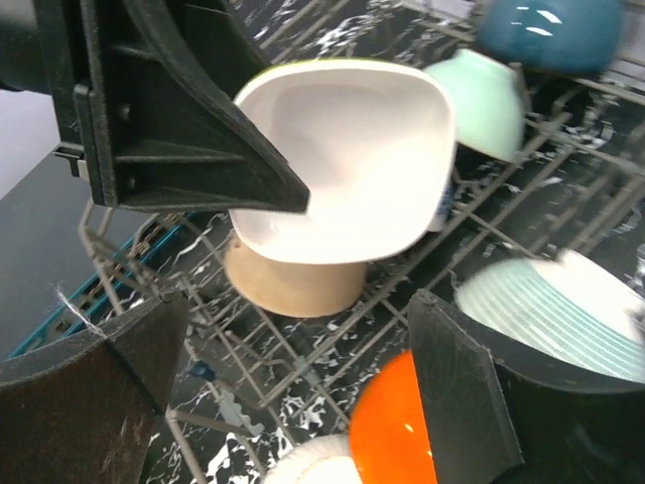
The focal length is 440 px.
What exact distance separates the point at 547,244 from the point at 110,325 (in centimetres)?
36.5

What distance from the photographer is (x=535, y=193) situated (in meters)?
0.399

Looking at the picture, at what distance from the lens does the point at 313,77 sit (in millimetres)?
176

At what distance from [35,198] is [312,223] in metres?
0.598

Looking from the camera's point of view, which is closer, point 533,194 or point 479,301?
point 479,301

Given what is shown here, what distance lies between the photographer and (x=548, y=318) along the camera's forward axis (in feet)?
0.712

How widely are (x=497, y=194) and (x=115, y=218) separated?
0.445 metres

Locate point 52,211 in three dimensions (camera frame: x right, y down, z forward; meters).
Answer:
(-0.379, -0.043, 0.606)

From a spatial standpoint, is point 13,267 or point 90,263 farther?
point 13,267

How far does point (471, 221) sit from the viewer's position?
409 millimetres

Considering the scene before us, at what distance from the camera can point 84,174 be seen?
0.173 meters

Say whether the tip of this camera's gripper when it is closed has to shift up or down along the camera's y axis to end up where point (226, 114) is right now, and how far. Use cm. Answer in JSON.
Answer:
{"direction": "up", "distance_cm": 6.6}

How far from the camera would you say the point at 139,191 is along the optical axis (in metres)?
0.178

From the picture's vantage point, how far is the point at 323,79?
17.8 cm

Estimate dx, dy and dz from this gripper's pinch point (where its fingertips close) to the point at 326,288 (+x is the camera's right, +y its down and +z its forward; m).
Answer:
(0.012, 0.014, 0.164)

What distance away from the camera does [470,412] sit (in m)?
0.091

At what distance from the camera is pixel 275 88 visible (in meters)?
0.176

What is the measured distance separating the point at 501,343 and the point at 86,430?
0.086 meters

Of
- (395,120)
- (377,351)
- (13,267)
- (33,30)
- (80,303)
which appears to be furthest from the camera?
(13,267)

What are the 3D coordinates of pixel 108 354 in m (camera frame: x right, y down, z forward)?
(-0.045, 0.024, 0.091)

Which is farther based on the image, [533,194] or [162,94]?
[533,194]

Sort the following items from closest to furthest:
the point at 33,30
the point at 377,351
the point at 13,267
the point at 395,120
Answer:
the point at 33,30
the point at 395,120
the point at 377,351
the point at 13,267

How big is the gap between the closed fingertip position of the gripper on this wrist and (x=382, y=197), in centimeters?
8.5

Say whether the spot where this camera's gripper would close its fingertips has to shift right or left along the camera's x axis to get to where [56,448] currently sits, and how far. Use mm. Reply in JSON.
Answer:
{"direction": "left", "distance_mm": 36}

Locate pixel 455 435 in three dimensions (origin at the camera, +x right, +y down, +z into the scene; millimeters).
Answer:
(30, 44, 100)

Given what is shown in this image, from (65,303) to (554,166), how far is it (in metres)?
0.546

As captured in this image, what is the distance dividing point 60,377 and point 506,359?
0.081 metres
